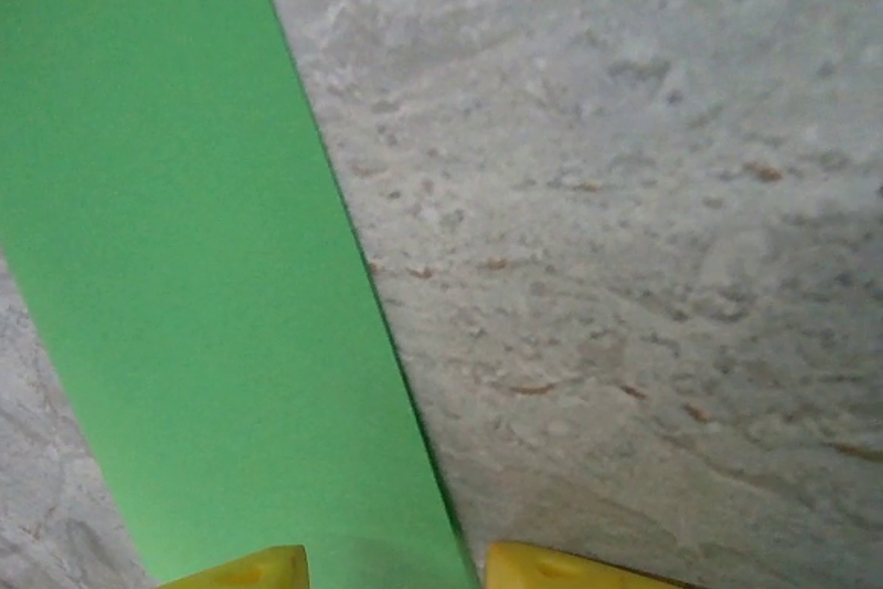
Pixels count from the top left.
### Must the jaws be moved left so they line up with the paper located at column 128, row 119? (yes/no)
yes

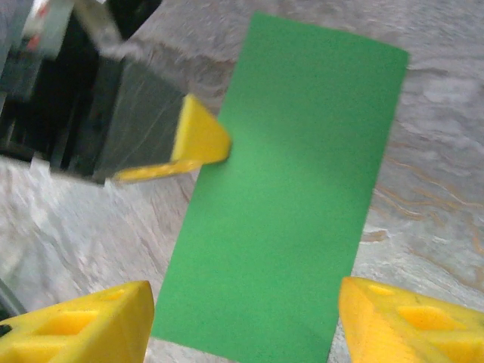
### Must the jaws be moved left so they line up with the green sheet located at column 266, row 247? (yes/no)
no

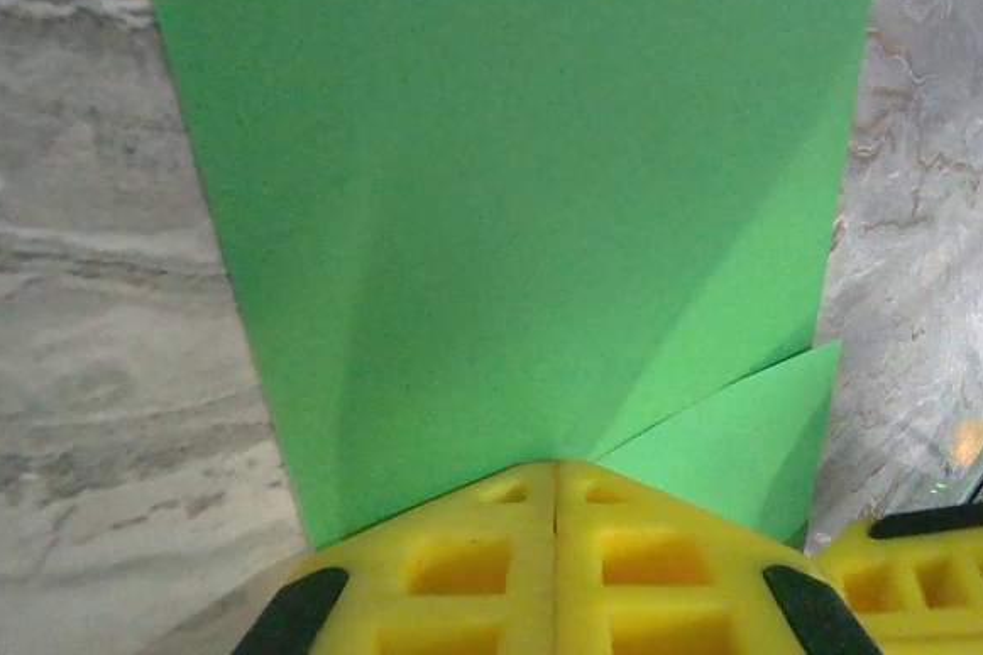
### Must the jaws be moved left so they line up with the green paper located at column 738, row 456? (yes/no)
no

